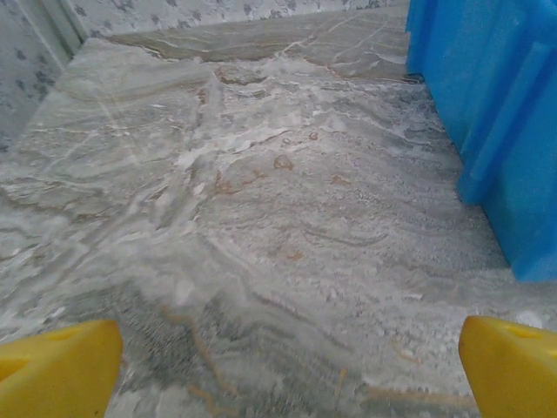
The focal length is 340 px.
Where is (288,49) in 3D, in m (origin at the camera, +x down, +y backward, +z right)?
(-0.157, -0.333, 0.006)

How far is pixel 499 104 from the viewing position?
0.510 feet

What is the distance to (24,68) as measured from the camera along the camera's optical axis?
37.3cm

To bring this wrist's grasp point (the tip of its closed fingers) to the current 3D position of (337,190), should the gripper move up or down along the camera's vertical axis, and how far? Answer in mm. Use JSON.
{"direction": "up", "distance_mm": 48}

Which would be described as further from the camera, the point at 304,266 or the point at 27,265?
the point at 27,265

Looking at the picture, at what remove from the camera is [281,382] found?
0.521 ft

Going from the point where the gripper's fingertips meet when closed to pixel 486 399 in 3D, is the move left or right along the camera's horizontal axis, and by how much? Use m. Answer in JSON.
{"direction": "right", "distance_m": 0.048}

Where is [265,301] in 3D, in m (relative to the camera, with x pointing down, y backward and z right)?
(0.049, -0.183, -0.009)

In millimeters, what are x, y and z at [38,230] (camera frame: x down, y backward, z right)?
(14, -230, -166)

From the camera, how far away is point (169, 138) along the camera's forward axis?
0.272 m

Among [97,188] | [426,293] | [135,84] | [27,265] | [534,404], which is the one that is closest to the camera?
[534,404]

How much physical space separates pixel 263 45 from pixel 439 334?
0.304 m

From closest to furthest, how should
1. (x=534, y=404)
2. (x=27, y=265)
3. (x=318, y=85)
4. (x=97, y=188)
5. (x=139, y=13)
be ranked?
(x=534, y=404)
(x=27, y=265)
(x=97, y=188)
(x=318, y=85)
(x=139, y=13)

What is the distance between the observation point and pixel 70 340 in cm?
7.7

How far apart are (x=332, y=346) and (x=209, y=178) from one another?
139mm

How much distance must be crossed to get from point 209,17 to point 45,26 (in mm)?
185

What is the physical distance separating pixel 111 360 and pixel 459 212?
7.57 inches

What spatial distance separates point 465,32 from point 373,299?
0.158 meters

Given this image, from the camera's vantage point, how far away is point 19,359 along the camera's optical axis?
7.1cm

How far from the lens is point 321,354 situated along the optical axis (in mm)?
164

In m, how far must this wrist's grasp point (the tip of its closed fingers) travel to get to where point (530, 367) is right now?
0.054

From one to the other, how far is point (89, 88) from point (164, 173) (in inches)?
6.32

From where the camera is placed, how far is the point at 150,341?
0.580 ft

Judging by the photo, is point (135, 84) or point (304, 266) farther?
point (135, 84)

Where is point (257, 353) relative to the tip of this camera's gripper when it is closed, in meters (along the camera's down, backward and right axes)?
(0.036, -0.075, -0.014)

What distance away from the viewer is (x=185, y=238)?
0.213 m

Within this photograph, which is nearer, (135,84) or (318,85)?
(318,85)
